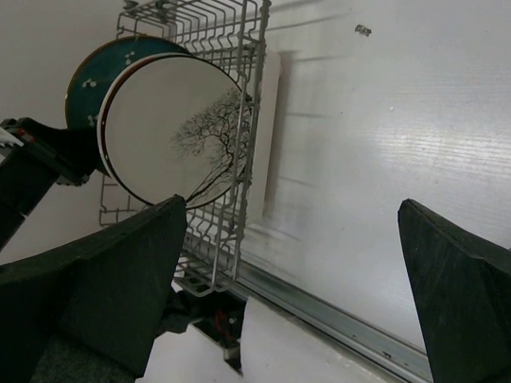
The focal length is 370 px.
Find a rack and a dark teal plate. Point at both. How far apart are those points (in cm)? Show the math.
Rack: at (216, 16), depth ≈ 67.6 cm
Dark teal plate: at (92, 80), depth ≈ 46.8 cm
Gap across the image ≈ 19.3 cm
Depth gap = 67.6 − 46.8 = 20.8 cm
Total distance = √(gap across the image² + depth gap²) = √(19.3² + 20.8²) = 28.4 cm
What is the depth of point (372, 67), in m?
0.498
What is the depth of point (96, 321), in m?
0.086
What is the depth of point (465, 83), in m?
0.413
